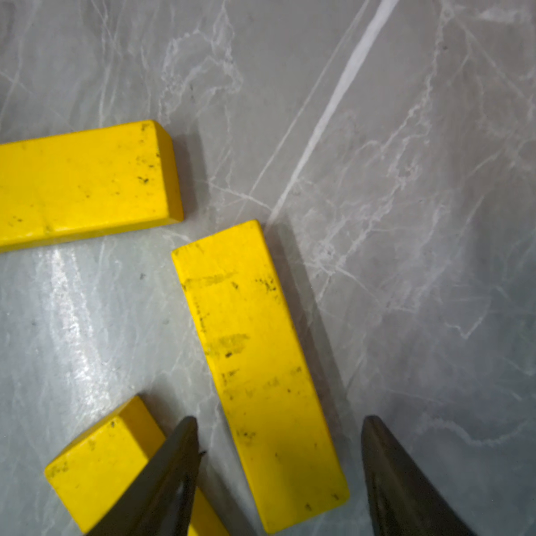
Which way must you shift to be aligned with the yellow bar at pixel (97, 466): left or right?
Left for the yellow bar at pixel (97, 466).
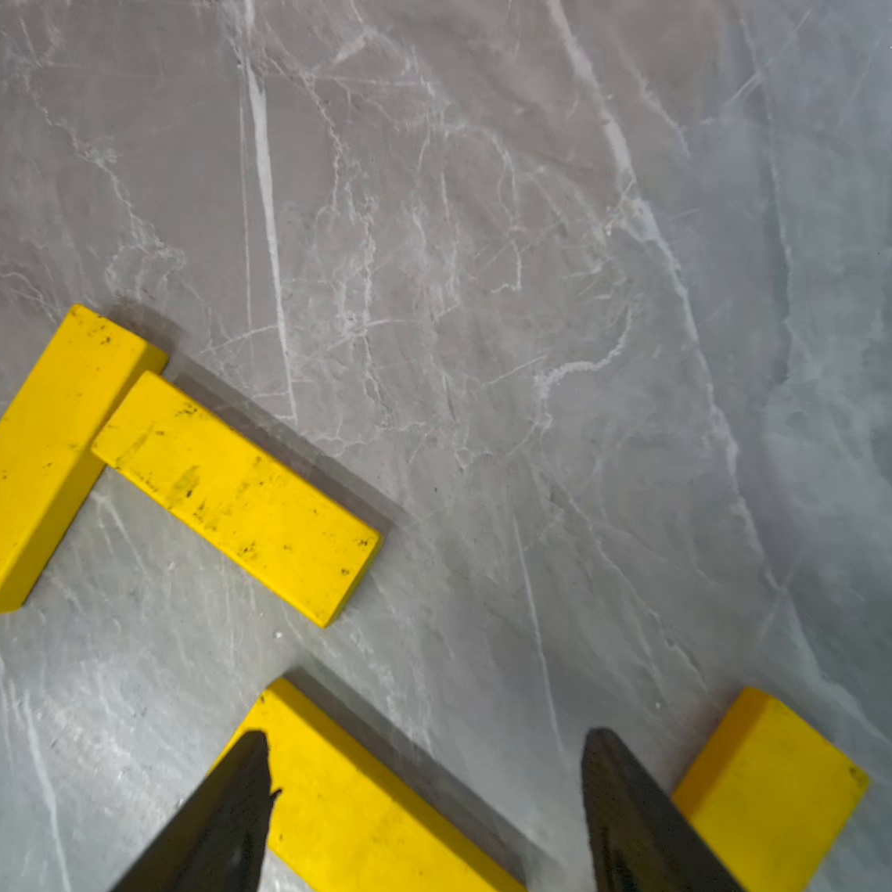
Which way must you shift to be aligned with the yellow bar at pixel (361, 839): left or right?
Left for the yellow bar at pixel (361, 839).
